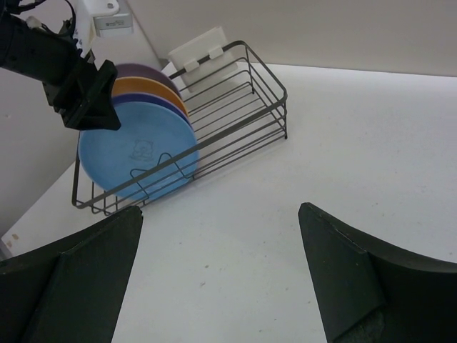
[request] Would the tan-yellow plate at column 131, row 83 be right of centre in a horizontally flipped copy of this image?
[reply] Yes.
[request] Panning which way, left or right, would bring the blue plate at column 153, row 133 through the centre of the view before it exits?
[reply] Left.
